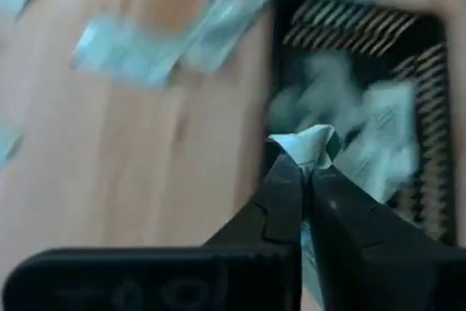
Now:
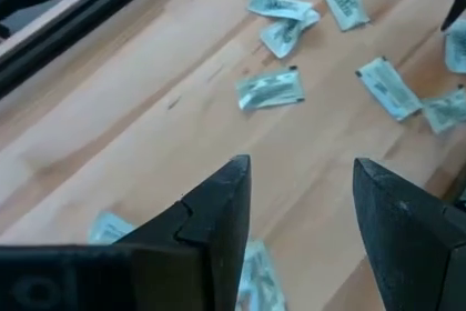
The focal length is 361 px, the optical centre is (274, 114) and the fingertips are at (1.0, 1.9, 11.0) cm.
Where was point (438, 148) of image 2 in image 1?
[233, 86]
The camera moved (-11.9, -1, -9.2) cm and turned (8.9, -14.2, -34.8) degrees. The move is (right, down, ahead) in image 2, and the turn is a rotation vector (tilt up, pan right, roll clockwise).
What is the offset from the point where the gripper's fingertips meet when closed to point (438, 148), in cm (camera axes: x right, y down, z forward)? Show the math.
Same point in image 1: (233, 86)
Lens distortion: small
Without the rotation = (233, 86) rotated by (-8.9, 14.2, 34.8) degrees = (324, 147)
Disparity in x = 324 - 438 = -114 px
Pixels from centre = 324 - 274 = 50 px
Depth = (focal length * move right - pixels from centre * move ahead) / disparity = (361 * (-11.9) - 50 * (-9.2)) / (-114) = (-4295.9 - (-460)) / (-114) = -3835.9 / (-114) = 33.6 cm
Right of the camera: about 15.5 cm
Down from the camera: about 3.2 cm
Offset = (right, down, depth) - fingertips = (15.5, 3.2, 33.6) - (1.0, 1.9, 11.0) = (14.5, 1.3, 22.6) cm
Is that point where the fingertips would close? no
